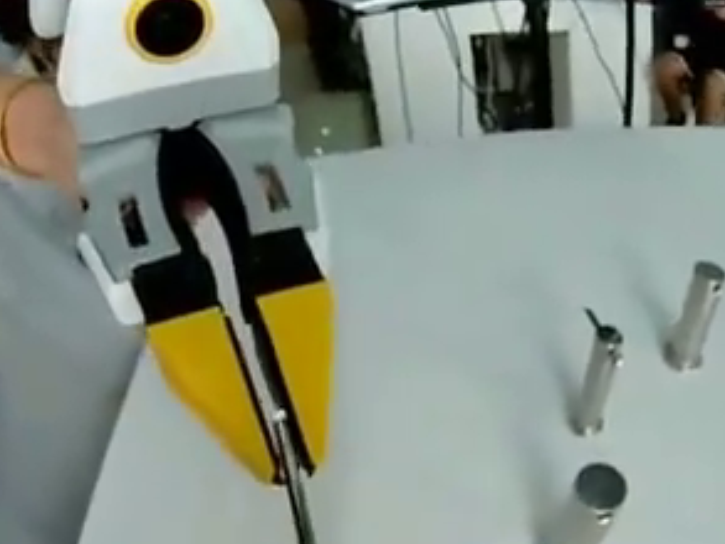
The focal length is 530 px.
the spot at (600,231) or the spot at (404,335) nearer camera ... spot at (404,335)
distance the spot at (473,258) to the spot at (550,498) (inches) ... 7.8
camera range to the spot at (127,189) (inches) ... 6.2
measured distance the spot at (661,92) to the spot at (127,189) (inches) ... 90.5
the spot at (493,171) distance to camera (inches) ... 19.5
